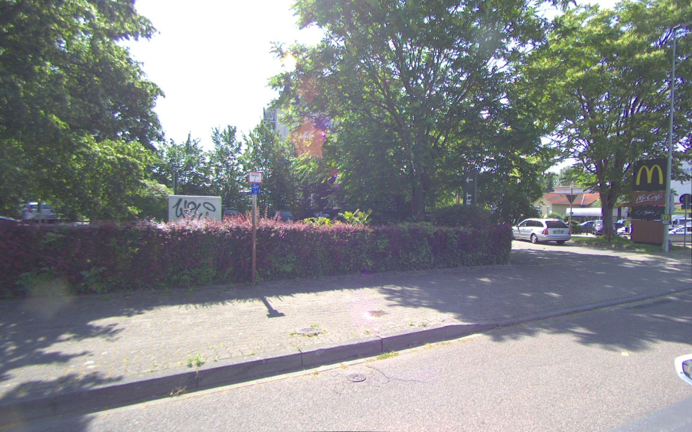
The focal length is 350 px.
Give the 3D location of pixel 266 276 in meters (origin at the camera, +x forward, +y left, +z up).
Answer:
(6.90, 1.60, -1.08)

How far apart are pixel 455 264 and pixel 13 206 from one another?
30.0 ft

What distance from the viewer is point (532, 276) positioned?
28.7 feet

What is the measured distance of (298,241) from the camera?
23.5 ft

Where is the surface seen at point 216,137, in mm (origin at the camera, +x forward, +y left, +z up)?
(28167, 10536, 6178)

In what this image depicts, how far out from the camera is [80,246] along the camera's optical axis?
536 cm

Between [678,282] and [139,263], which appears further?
[678,282]

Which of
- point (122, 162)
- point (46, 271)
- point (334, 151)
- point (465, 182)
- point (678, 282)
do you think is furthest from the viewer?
point (334, 151)

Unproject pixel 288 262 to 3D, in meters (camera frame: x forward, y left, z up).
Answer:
(7.07, 1.21, -0.85)

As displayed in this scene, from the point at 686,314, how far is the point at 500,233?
485cm

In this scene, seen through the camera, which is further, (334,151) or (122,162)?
(334,151)

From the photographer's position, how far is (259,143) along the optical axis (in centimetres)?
2813

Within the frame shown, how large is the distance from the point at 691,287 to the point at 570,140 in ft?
47.5

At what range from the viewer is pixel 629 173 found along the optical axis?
1918 centimetres

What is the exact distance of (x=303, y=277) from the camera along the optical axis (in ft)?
23.9

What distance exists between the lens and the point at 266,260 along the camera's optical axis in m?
6.86

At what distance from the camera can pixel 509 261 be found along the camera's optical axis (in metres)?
10.9

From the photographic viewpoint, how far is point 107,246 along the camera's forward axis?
5584mm

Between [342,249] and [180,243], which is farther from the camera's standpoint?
[342,249]

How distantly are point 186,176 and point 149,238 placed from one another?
2437 centimetres

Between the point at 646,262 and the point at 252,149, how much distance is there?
24.0m

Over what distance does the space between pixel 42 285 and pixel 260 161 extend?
73.7ft

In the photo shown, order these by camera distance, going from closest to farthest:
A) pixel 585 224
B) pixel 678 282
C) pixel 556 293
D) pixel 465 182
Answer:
pixel 556 293 < pixel 678 282 < pixel 465 182 < pixel 585 224
